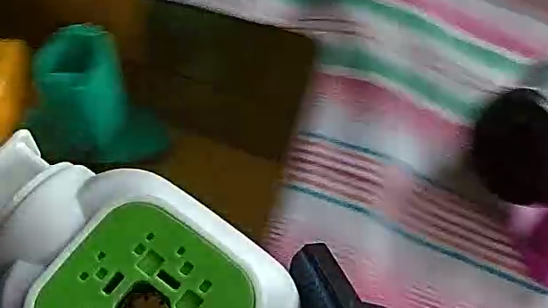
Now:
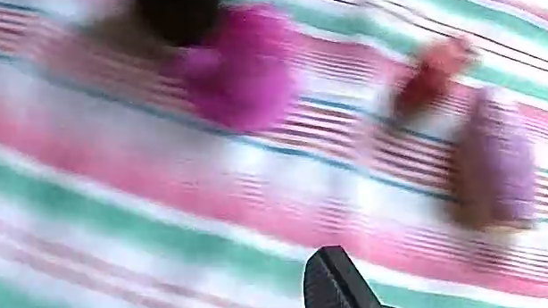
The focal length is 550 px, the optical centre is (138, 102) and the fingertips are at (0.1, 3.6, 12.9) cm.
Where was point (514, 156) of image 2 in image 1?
out of view
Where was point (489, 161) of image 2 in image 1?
out of view
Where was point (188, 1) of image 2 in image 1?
[533, 164]
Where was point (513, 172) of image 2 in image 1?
out of view
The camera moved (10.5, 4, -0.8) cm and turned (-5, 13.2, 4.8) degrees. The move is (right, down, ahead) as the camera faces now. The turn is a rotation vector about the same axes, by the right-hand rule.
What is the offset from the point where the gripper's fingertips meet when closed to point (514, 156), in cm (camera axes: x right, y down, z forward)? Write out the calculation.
Same point in image 1: out of view, so can't triangulate
Depth: about 20.5 cm
Right of the camera: about 17.0 cm
Down from the camera: about 2.4 cm
Offset = (right, down, depth) - fingertips = (17.0, 2.4, 20.5) - (0.1, 3.6, 12.9) = (16.9, -1.2, 7.6) cm
Is that point where the fingertips would close? no
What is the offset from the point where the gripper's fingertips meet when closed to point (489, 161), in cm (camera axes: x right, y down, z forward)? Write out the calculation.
Same point in image 1: out of view, so can't triangulate
Depth: about 20.9 cm
Right of the camera: about 15.8 cm
Down from the camera: about 2.6 cm
Offset = (right, down, depth) - fingertips = (15.8, 2.6, 20.9) - (0.1, 3.6, 12.9) = (15.7, -1.0, 8.0) cm
Is that point where the fingertips would close? no
